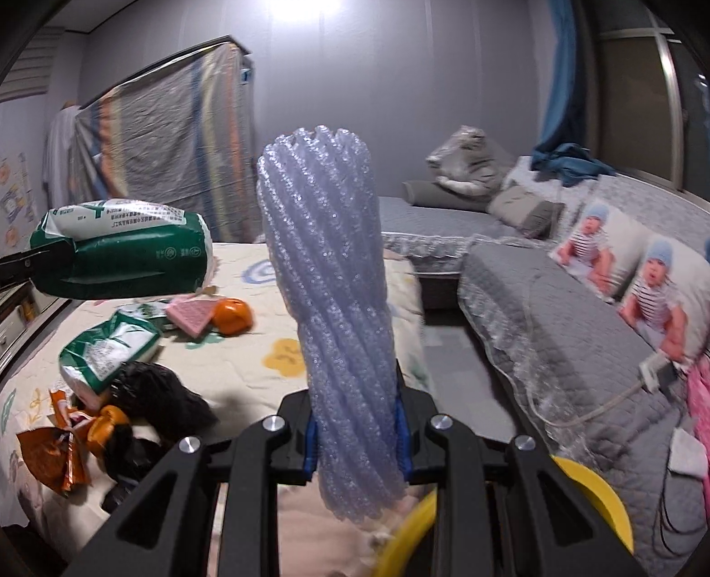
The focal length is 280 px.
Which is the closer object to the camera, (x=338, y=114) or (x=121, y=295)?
(x=121, y=295)

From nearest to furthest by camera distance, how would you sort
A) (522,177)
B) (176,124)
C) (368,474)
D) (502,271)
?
(368,474), (502,271), (176,124), (522,177)

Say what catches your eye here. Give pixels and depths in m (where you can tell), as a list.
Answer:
- pink wrapper [192, 313]: 0.359 m
- cartoon quilt [274, 338]: 0.349 m
- white foam net sleeve [335, 283]

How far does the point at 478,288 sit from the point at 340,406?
105.9 cm

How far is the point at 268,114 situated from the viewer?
1.694m

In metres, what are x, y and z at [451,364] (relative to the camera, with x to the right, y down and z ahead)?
(0.400, 0.311, 1.081)

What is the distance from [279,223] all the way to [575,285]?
1.084 meters

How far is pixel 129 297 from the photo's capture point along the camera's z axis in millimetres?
149

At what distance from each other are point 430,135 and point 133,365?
7.013ft

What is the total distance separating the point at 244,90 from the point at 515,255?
1808 millimetres

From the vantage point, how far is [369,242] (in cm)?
9.1

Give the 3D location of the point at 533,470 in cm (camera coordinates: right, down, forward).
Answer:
(4.6, 4.6, 4.9)

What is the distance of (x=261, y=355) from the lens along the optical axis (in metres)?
0.320

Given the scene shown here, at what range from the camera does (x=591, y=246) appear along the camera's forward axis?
2.606 feet

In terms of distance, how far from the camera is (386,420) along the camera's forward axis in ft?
0.248

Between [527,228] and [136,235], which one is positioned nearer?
[136,235]

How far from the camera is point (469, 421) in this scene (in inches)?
32.32

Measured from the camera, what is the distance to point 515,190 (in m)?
1.511
